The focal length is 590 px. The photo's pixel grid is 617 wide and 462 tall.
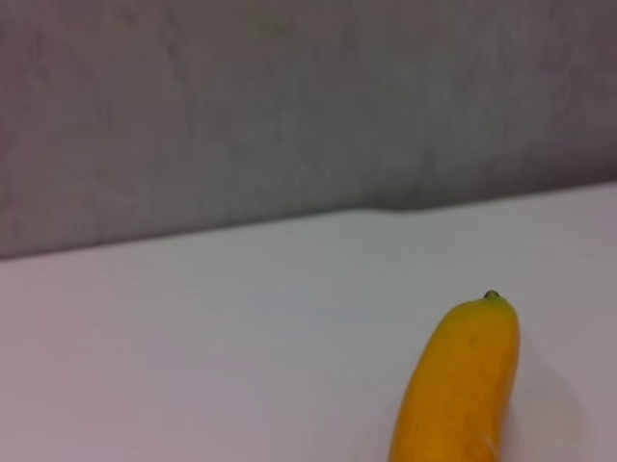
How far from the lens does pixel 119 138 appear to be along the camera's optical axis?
488mm

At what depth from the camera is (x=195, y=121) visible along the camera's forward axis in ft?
1.593

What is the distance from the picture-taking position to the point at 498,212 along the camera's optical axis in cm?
49.6

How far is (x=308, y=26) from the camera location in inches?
18.13

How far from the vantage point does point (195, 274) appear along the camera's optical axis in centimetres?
47.0

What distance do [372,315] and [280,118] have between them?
19.3 centimetres

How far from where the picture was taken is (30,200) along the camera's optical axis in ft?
1.662

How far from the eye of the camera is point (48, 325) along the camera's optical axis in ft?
1.412

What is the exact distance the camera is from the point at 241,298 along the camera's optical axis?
42.7 cm

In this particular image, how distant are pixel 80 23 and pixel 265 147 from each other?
6.68 inches

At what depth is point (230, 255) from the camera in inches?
19.34

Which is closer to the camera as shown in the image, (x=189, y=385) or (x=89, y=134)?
(x=189, y=385)

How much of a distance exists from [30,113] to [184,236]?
0.523 feet

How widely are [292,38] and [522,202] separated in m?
0.239

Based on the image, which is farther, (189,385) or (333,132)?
(333,132)

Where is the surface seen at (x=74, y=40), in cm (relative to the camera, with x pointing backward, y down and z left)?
(-45.7, -14.9, 17.5)

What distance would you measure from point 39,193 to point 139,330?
179 millimetres

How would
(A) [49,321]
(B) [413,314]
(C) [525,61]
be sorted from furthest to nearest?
(C) [525,61], (A) [49,321], (B) [413,314]

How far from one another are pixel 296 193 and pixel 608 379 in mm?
290

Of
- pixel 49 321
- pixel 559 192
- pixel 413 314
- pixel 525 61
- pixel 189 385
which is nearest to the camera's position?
pixel 189 385

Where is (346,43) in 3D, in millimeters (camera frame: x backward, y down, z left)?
(-467, -151, -35)

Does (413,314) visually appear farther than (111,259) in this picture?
No

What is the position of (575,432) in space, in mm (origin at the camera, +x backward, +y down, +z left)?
(-273, 92, -126)
